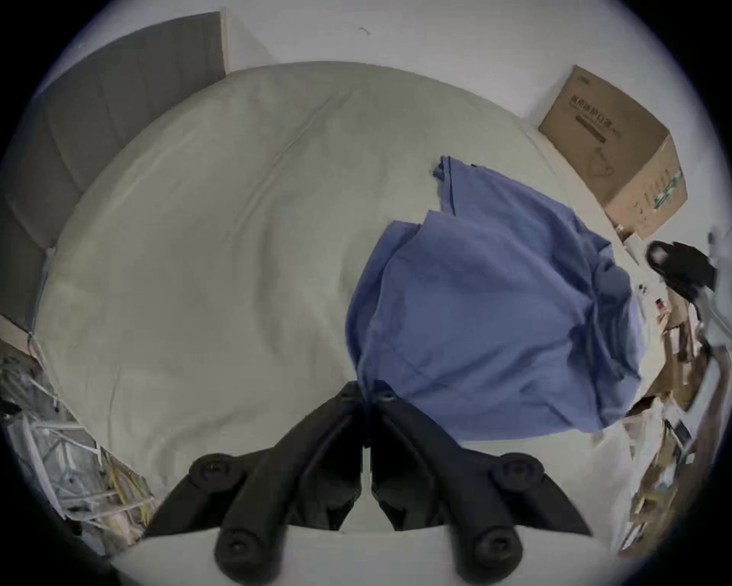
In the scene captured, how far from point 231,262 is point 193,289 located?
31 mm

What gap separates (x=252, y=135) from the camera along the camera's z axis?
0.185 metres

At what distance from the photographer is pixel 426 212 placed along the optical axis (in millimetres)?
163

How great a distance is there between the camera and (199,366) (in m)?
0.091

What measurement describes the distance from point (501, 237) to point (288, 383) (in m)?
0.199

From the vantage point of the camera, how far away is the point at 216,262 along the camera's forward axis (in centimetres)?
11.7

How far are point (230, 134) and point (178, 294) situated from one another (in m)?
0.219

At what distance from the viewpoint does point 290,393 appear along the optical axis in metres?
0.097

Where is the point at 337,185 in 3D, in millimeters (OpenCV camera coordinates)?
(-23, -87, 160)

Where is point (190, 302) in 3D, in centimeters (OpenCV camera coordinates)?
(-10.7, 0.5, 10.4)

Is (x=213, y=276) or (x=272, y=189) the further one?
(x=272, y=189)

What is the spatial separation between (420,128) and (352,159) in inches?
5.94

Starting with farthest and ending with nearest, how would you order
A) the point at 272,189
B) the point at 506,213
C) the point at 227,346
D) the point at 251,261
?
the point at 506,213 > the point at 272,189 > the point at 251,261 > the point at 227,346

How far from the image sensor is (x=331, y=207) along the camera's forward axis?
0.149 metres

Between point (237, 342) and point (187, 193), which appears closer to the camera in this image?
point (237, 342)

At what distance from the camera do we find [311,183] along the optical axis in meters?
0.158

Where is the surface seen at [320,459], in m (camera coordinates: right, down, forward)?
(-0.015, 0.053, 0.055)

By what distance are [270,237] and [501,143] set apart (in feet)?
1.455

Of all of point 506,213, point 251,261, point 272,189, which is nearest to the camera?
point 251,261

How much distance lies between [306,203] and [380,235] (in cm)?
6.0

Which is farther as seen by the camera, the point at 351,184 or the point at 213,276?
the point at 351,184

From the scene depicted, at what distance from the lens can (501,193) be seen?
0.195 meters

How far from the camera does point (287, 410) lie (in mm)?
93
